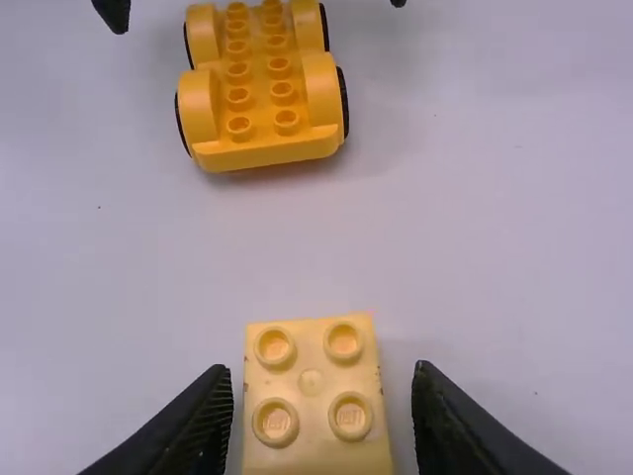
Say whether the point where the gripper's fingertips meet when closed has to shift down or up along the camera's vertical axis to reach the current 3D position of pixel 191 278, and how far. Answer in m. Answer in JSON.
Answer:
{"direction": "up", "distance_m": 0.023}

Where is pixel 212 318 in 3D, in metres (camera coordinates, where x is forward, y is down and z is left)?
(0.120, 0.024, 0.033)

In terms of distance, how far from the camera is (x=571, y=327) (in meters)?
0.112

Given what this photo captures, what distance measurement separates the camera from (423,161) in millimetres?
150

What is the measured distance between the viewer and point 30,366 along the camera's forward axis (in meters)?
0.115

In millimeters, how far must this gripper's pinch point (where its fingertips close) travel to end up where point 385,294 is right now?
38

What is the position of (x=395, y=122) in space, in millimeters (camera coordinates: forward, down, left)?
(163, -50, -32)

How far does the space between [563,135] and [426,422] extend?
132mm

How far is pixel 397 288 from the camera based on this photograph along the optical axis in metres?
0.122

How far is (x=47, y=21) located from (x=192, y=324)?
8.81 inches

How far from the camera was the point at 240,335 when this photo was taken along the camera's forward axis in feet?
0.383

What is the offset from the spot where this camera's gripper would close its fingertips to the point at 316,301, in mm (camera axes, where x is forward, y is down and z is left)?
(26, -16, 1)

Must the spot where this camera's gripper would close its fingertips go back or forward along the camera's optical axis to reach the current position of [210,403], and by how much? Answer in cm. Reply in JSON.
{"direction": "back", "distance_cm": 1.7}

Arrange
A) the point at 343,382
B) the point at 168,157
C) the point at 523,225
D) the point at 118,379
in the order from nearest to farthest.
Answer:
the point at 343,382 → the point at 118,379 → the point at 523,225 → the point at 168,157

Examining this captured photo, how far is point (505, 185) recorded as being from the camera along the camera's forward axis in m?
0.141

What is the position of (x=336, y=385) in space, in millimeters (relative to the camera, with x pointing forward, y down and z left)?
(87, 32, -4)

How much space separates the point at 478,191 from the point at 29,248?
0.538ft

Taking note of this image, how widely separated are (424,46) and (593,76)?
0.252ft

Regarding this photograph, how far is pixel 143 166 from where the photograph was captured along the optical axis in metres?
0.158

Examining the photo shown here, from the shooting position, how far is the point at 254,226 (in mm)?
138

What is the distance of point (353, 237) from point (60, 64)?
0.186 m

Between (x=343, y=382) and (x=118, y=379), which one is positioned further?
(x=118, y=379)

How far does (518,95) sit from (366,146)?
0.074 metres

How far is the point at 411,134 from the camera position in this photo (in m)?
0.158

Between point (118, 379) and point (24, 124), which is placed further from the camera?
point (24, 124)

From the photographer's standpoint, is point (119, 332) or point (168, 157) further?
point (168, 157)

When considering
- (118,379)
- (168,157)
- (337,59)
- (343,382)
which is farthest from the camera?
(337,59)
